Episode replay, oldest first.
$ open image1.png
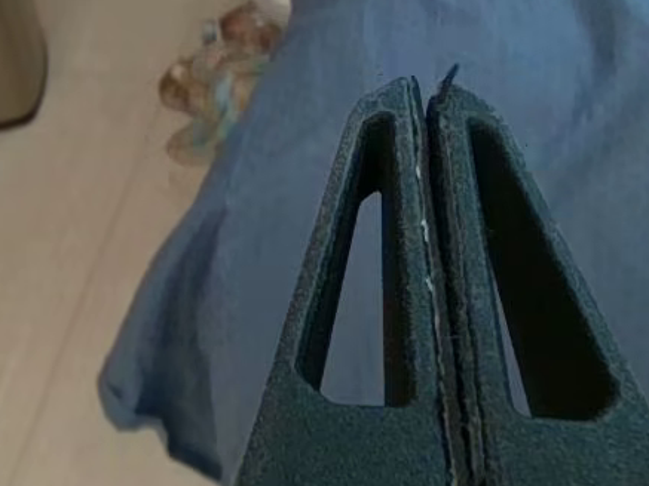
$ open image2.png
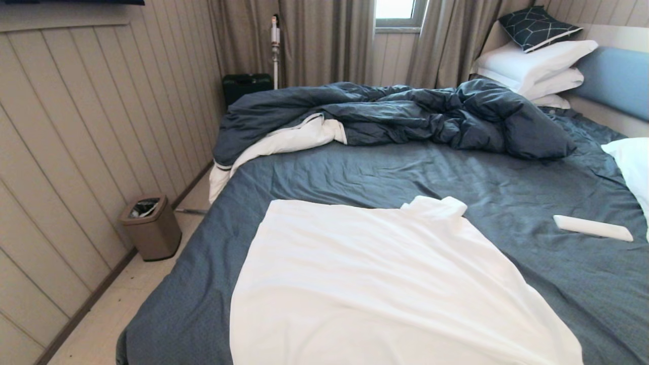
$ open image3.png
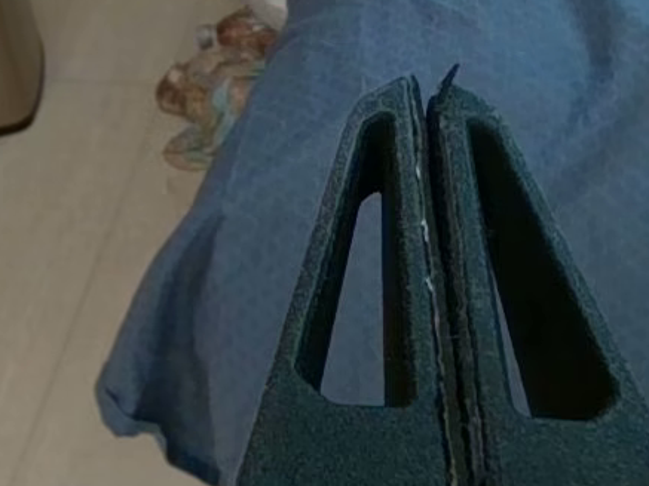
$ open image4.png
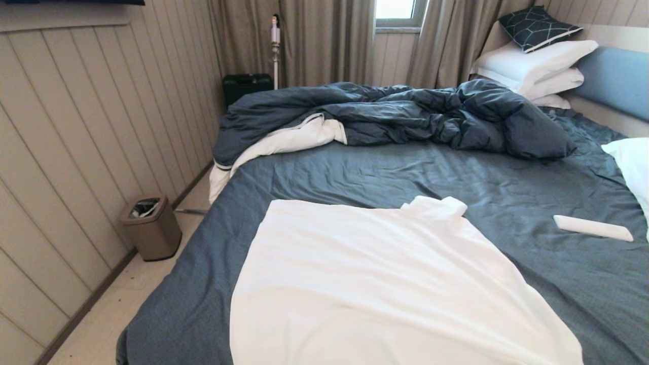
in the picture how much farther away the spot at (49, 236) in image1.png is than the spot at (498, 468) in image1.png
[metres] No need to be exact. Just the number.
1.3
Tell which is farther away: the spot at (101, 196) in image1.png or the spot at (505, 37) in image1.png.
spot at (101, 196) in image1.png
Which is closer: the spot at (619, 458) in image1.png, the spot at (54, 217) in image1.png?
spot at (619, 458) in image1.png
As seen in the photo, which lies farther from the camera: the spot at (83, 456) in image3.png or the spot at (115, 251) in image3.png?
spot at (115, 251) in image3.png
